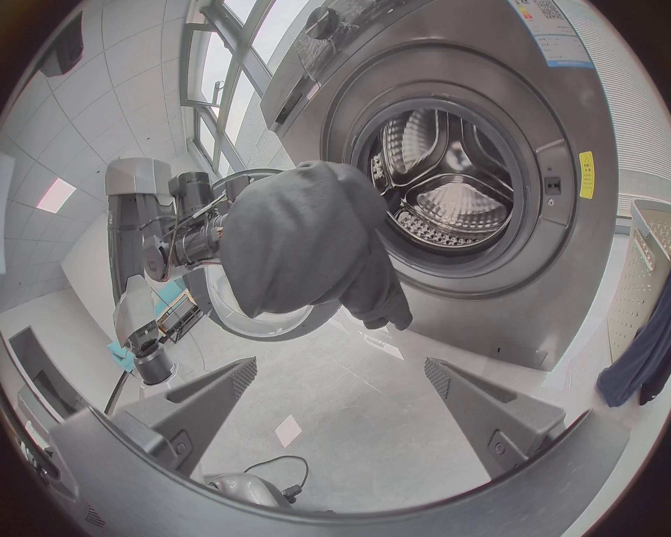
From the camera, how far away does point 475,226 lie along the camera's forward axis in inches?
18.63

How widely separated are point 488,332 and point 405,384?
0.28m

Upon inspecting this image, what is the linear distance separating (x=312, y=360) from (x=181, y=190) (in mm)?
736

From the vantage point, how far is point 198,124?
6.639 ft

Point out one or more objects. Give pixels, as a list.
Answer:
- garment [294,238]
- cable [291,492]

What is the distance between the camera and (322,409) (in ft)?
1.67

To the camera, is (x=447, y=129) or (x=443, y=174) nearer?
(x=447, y=129)

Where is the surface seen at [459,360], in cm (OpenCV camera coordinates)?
(36.0, 27.1, 42.9)

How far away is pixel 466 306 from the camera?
1.113 ft

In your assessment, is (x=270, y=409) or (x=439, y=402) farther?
(x=270, y=409)

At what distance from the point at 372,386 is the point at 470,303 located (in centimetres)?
39.1

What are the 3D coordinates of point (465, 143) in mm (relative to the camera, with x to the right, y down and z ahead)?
(328, -314, 341)

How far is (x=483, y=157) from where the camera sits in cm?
33.6

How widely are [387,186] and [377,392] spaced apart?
685 mm

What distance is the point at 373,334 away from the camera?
68.0 cm

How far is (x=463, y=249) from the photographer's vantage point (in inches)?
13.24

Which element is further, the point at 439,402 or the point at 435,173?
the point at 435,173

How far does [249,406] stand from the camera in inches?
24.99
